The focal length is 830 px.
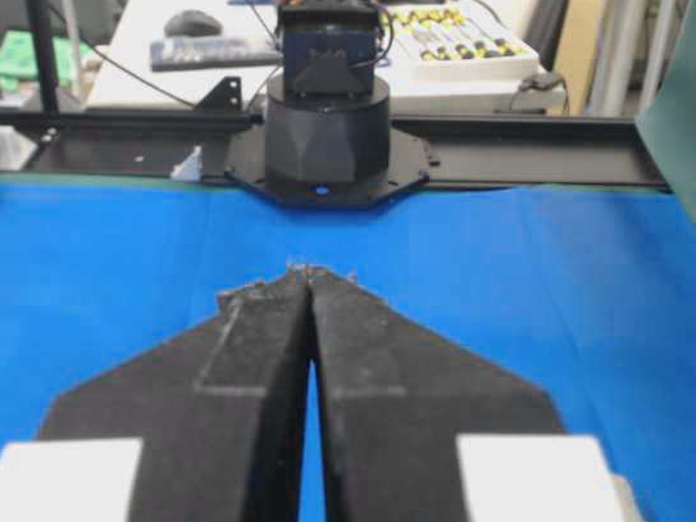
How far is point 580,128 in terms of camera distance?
958 millimetres

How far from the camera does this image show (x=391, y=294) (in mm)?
669

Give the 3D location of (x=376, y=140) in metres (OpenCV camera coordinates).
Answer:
(0.027, -0.115, 0.795)

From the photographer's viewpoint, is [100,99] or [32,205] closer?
[32,205]

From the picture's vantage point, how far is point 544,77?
4.009ft

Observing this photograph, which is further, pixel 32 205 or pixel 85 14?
pixel 85 14

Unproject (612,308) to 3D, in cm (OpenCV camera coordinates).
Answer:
(20.9, 3.8, 66.7)

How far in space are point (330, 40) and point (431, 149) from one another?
20.6 centimetres

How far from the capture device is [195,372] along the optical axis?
0.087 metres

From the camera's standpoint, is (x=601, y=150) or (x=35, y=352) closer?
(x=35, y=352)

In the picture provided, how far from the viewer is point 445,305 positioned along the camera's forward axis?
0.660m

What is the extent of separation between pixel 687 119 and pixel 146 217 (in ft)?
1.764

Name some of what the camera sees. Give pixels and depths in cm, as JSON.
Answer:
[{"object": "mouse", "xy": [194, 22], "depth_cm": 127.5}, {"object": "keyboard", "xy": [214, 54], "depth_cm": 118.0}, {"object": "white desk", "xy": [162, 78], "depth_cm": 112.1}]

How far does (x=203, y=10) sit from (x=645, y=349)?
101.1cm

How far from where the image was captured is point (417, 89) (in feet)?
3.778

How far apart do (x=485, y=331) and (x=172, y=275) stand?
25.4 centimetres

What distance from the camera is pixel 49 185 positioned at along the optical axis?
0.802 meters

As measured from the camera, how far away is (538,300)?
26.43 inches
